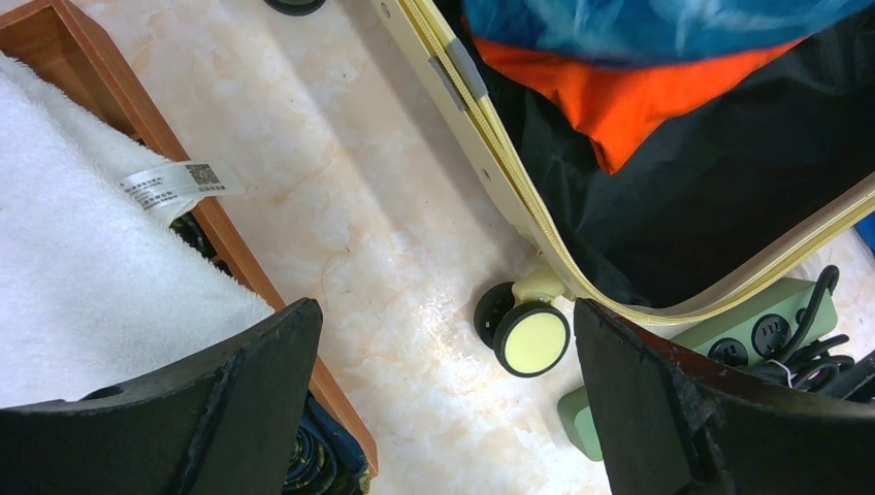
If a printed copy of the photo were rotated by 180 degrees once, where would the wooden tray at x=93, y=63 be, right or left?
right
If the white towel at x=93, y=258 were dragged vertically to the bottom of the photo, would the bottom-right quarter contain it?
no
